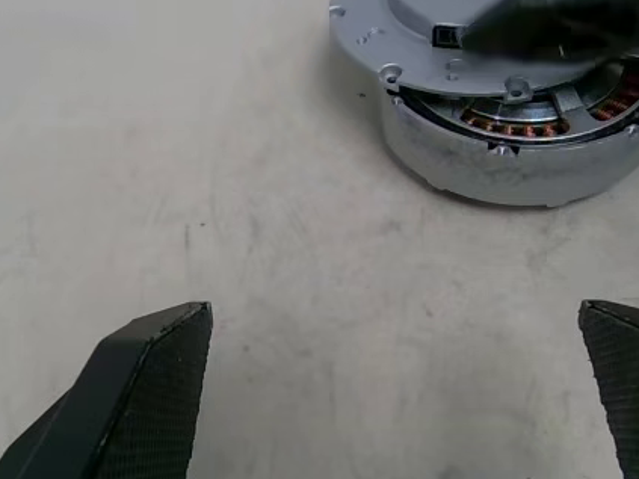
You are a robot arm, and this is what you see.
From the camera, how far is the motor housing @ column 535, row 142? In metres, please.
Approx. 0.146 m
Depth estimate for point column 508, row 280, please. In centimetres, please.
Approx. 15.7 cm
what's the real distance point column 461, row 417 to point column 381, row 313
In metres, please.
Approx. 0.034 m
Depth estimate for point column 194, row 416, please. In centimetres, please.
Approx. 9.4 cm
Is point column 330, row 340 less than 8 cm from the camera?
No
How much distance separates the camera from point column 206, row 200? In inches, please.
Approx. 7.2 in
